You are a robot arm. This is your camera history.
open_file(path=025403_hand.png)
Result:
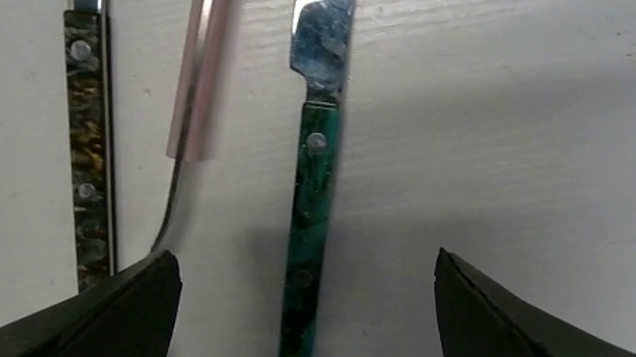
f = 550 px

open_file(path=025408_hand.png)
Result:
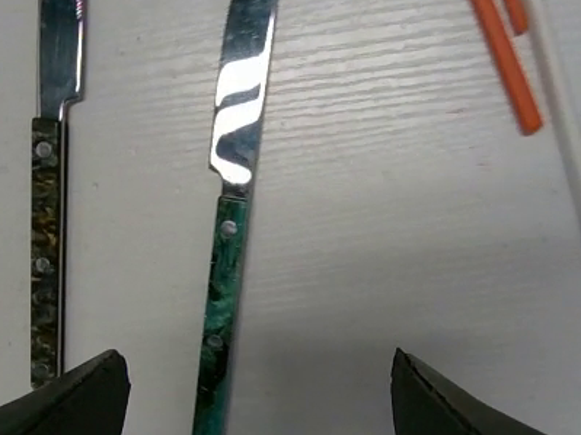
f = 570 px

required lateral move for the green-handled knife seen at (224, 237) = left
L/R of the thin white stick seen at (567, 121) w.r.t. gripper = right
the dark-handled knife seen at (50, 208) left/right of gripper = left
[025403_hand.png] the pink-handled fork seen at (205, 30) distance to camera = 170 mm
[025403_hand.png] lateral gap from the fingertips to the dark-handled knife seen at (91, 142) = left by 72 mm
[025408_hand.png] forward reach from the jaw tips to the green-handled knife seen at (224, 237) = 78 mm
